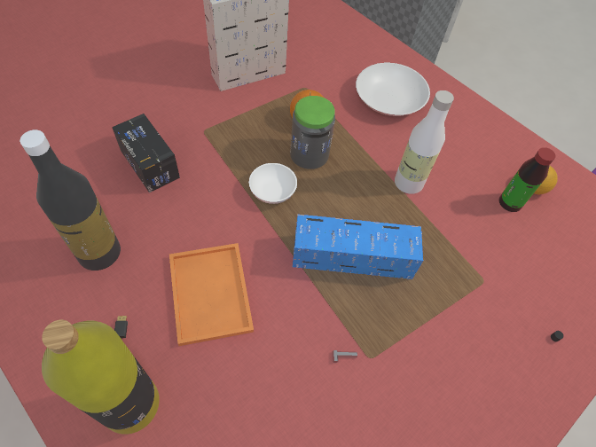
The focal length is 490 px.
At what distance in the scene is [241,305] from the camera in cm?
83.9

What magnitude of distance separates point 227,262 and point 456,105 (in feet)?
2.115

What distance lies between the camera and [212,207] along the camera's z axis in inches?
37.17

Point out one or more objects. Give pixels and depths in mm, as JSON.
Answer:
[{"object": "bowl", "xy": [392, 89], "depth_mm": 1141}, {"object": "bottle", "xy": [527, 180], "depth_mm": 902}, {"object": "plug", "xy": [121, 326], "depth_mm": 800}]

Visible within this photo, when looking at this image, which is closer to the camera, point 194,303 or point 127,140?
point 194,303

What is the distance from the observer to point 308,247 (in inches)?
32.49

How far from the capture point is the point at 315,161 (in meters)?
0.981

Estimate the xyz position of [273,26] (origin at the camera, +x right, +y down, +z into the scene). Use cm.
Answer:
(-5.1, -41.3, 103.1)

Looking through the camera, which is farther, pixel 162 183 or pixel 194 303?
pixel 162 183

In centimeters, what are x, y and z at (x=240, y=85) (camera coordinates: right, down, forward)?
(-13.1, -31.5, 112.4)

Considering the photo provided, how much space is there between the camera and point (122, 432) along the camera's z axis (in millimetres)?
710

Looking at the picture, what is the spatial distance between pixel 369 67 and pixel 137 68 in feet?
1.753

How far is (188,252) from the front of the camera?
877mm

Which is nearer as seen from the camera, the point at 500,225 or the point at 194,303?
the point at 194,303

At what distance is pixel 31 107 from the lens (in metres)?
1.053

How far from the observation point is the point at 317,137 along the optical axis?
0.919m

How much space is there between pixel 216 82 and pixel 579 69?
213.9 centimetres

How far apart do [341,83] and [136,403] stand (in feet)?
2.682
